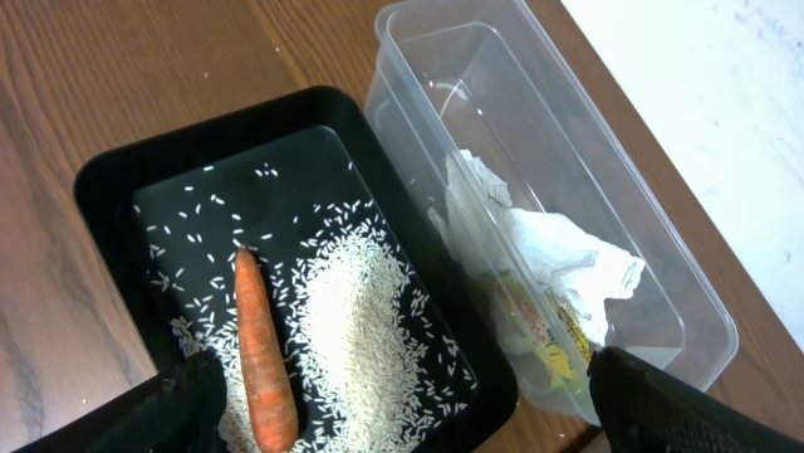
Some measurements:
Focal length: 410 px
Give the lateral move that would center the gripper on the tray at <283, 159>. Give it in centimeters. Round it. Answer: Left 9 centimeters.
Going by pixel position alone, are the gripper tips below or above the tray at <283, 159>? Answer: Below.
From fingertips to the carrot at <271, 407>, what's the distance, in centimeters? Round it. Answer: 18 centimeters.
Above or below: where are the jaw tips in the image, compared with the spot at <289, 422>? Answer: Above.
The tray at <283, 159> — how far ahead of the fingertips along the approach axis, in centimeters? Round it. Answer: 24 centimeters.
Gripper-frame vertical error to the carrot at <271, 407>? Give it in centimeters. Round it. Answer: Down 13 centimeters.
